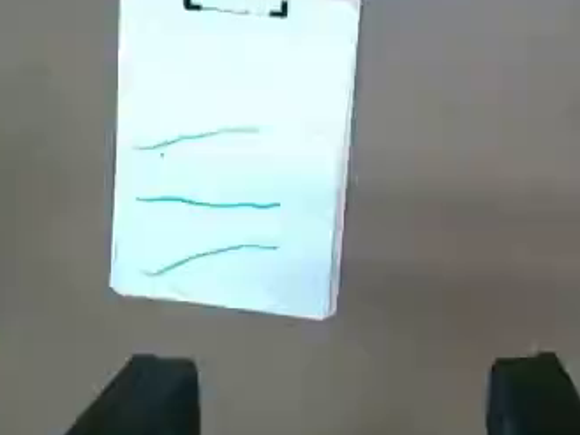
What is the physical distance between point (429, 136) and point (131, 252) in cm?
31.1

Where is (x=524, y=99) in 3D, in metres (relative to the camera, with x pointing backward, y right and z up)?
(-0.585, 0.210, 0.106)

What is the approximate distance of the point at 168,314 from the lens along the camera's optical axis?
71.0 centimetres

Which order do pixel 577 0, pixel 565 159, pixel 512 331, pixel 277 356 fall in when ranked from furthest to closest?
pixel 277 356
pixel 512 331
pixel 565 159
pixel 577 0

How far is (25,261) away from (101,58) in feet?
0.723

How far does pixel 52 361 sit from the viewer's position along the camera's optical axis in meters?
0.750

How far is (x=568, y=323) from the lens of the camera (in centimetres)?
62.9

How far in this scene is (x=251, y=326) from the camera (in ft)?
2.281

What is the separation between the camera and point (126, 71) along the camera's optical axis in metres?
0.652

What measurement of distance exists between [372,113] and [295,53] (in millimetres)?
89

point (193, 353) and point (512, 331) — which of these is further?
point (193, 353)

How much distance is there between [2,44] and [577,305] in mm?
597

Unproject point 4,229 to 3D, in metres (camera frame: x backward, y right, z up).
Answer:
(-0.723, -0.278, -0.010)

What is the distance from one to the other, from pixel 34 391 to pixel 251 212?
306 mm

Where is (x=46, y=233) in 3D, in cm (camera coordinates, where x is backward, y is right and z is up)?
(-71.5, -23.5, -1.3)

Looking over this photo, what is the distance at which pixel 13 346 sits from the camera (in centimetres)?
75.5

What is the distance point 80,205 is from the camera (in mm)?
700

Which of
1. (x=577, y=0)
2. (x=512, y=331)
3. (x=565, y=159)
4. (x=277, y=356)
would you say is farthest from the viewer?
(x=277, y=356)

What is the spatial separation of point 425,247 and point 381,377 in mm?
141

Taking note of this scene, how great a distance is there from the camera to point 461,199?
0.620 meters

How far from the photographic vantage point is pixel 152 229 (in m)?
0.689

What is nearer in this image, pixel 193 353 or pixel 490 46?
pixel 490 46

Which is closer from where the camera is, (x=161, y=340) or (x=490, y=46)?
(x=490, y=46)
